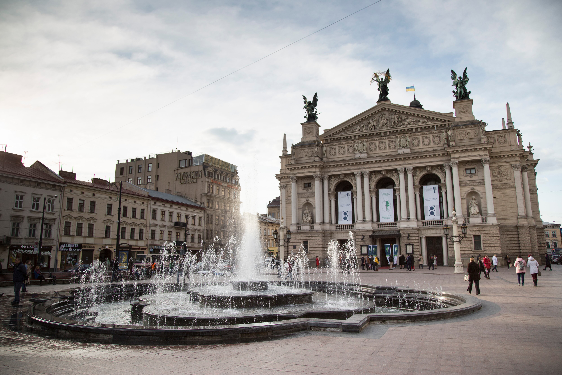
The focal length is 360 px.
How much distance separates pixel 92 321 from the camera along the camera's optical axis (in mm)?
10891

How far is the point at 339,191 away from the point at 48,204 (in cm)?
3438

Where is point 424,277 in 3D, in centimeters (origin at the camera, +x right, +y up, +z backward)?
(1041, -651, -2622)

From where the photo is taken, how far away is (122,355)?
652cm

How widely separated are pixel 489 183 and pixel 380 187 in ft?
42.9

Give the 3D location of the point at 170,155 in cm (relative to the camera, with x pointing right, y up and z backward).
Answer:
(-2218, 634, -7212)

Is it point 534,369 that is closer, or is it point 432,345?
point 534,369

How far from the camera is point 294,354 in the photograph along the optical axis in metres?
6.46

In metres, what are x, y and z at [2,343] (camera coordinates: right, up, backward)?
(-5.62, -3.15, -7.29)

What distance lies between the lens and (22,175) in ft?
116

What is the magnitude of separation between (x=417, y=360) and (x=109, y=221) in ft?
150

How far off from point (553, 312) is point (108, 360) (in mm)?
11553

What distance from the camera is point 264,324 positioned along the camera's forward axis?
26.8 feet

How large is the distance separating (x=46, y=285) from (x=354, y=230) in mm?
33393

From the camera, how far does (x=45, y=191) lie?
3784 cm

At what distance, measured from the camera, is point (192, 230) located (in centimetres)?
6031

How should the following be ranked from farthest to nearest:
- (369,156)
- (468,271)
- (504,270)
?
(369,156)
(504,270)
(468,271)

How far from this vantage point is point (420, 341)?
7367 mm

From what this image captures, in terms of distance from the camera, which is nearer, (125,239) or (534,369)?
(534,369)

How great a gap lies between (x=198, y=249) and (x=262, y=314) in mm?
53479

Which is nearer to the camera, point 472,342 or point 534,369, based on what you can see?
point 534,369

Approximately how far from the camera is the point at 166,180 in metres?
71.6

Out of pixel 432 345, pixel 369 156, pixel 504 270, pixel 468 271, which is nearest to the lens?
pixel 432 345
